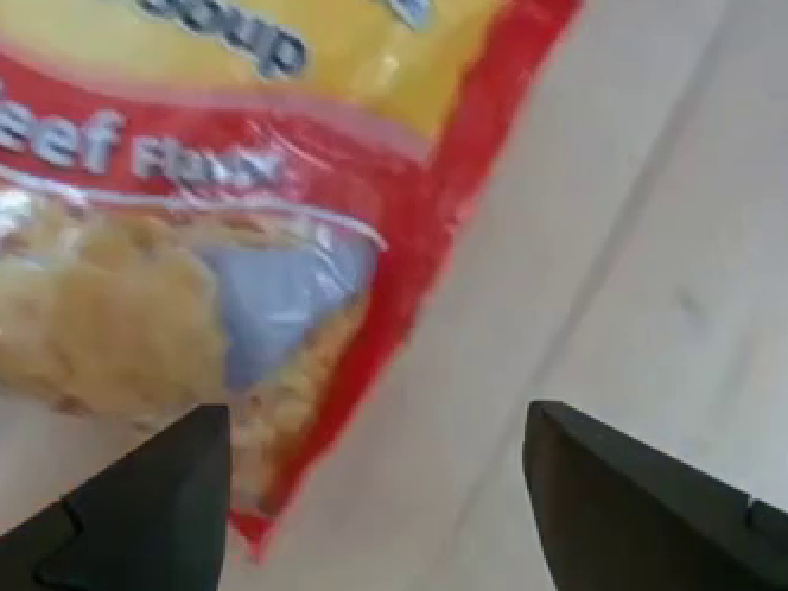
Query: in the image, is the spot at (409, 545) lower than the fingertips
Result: Yes.
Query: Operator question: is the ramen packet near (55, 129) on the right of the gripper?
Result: No.
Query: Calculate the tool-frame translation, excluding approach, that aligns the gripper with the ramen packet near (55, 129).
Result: The gripper should go 4.9 cm to the left and 4.1 cm up.
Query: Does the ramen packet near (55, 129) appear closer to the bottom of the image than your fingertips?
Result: No.
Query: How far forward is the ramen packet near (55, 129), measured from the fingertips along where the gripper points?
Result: 1.8 cm or so.
